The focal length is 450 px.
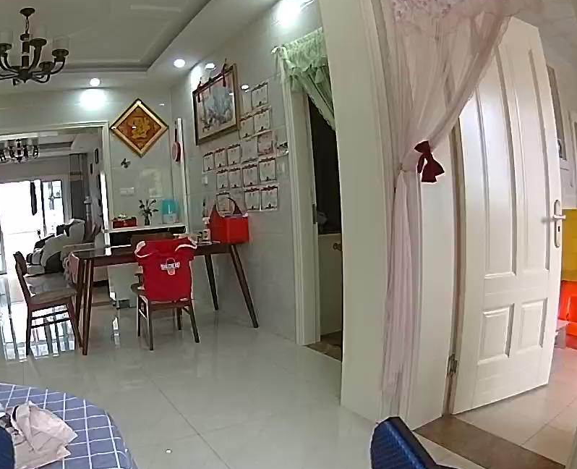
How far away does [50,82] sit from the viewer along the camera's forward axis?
4.062m

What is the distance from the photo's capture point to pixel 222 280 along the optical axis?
13.354ft

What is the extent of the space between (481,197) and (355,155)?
1.987 feet

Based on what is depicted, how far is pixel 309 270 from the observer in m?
3.145

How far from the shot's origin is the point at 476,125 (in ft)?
6.191

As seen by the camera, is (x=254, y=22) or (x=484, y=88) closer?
(x=484, y=88)

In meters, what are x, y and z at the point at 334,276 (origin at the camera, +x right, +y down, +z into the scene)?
(0.341, 0.302, 3.268)

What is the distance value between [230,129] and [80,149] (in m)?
2.349

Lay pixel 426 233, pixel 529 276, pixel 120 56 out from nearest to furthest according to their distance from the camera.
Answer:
pixel 426 233 → pixel 529 276 → pixel 120 56

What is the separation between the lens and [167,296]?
10.225 feet

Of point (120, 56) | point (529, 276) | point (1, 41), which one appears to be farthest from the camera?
point (120, 56)

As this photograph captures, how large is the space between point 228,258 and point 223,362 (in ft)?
4.197

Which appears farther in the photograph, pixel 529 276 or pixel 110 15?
pixel 110 15

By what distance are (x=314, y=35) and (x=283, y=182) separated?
3.552 feet

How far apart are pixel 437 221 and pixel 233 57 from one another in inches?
102.28

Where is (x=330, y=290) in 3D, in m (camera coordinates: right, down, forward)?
(0.309, 0.402, 3.256)

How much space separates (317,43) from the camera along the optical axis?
267.3 centimetres

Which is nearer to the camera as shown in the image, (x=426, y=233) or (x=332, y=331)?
(x=426, y=233)

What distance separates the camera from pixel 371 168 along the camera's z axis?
1891 millimetres

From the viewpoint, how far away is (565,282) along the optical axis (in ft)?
8.894

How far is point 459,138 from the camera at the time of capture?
1845 mm

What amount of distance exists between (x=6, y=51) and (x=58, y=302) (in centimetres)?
198.5

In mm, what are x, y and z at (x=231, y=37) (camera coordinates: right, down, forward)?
(-420, -1741, 3647)
